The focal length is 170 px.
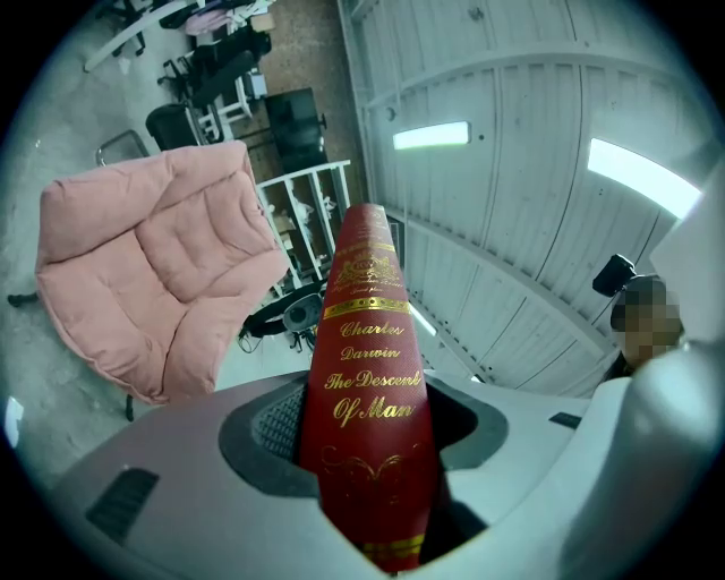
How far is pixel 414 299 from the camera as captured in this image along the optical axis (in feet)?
11.933

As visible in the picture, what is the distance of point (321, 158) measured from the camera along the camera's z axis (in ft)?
7.299

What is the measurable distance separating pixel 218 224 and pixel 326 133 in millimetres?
2887

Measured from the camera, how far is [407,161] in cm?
231.9

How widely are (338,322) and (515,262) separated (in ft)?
6.966

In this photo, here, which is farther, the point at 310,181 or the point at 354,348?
the point at 310,181

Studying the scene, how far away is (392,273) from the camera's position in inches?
4.26

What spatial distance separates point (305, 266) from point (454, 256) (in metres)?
2.531

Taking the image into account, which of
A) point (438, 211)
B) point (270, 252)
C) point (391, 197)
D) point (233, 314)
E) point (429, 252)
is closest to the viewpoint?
point (233, 314)

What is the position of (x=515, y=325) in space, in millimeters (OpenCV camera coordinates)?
(1824, 475, 1655)

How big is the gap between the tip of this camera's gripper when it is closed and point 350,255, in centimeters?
7.6

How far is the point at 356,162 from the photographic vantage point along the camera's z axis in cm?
277.9

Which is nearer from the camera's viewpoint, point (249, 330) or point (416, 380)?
point (416, 380)

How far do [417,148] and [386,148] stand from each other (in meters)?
0.823

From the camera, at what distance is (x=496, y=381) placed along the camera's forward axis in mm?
2135

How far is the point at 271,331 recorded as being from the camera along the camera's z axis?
1.759 meters

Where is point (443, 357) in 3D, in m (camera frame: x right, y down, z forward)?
(1.739, 1.576, 3.457)

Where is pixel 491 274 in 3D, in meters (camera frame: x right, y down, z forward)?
(1.531, -0.144, 1.812)

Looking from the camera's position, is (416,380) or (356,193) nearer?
(416,380)

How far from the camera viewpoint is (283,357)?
2.309 metres

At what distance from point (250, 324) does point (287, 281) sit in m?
1.436

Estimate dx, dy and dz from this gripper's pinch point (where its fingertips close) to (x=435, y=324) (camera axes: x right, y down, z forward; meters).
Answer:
(1.340, 0.675, 2.996)

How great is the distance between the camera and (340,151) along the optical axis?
2537 mm

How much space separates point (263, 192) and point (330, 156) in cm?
128.9

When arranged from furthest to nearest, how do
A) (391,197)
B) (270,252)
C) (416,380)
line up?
(391,197) > (270,252) > (416,380)

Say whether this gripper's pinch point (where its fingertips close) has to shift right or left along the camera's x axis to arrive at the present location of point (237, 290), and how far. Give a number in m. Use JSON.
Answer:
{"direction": "left", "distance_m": 0.512}

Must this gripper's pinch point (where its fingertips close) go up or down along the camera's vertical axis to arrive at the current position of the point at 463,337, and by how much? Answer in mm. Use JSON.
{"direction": "down", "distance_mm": 819}
